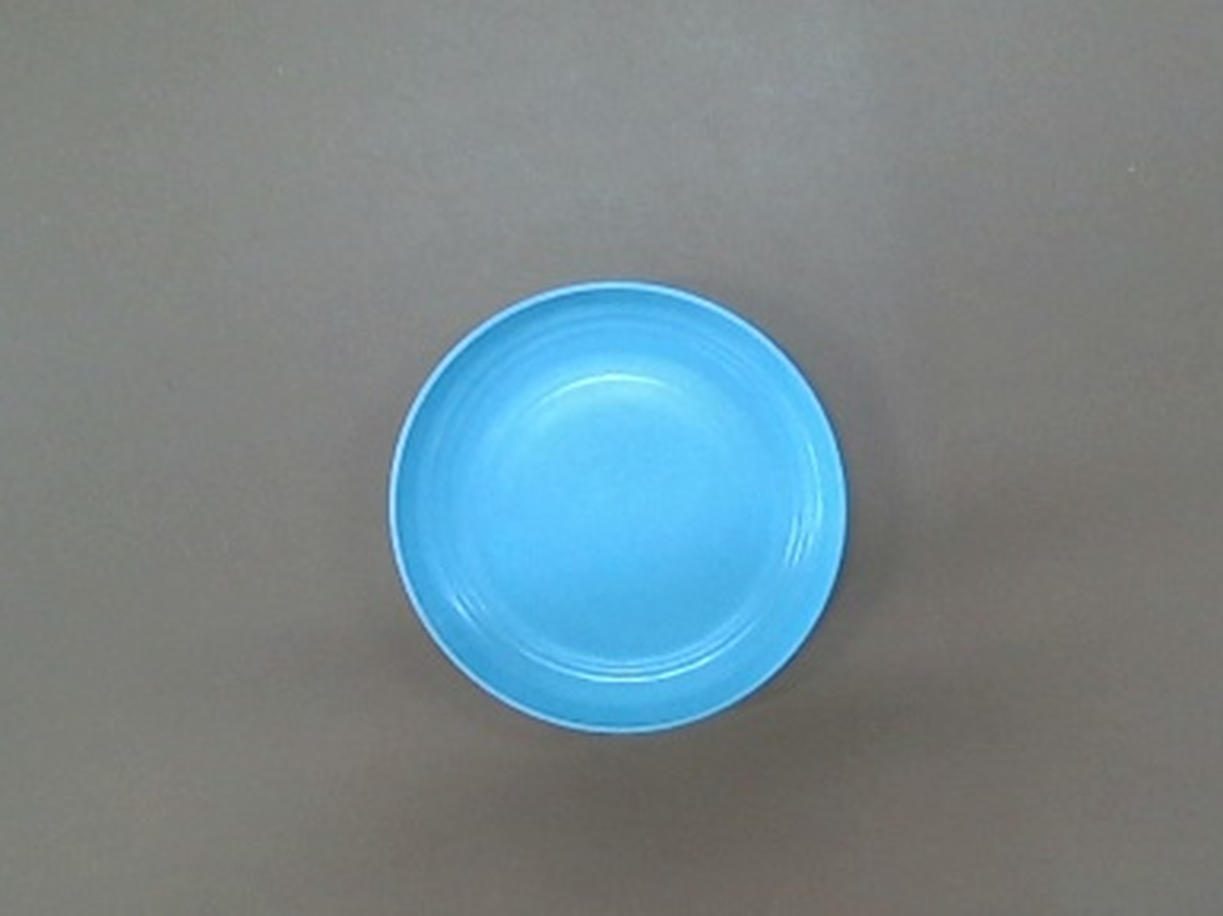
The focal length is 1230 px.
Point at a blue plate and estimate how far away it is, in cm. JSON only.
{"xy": [619, 496], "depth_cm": 54.5}
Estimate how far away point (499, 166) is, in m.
0.519
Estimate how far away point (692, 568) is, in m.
0.551
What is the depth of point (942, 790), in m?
0.583
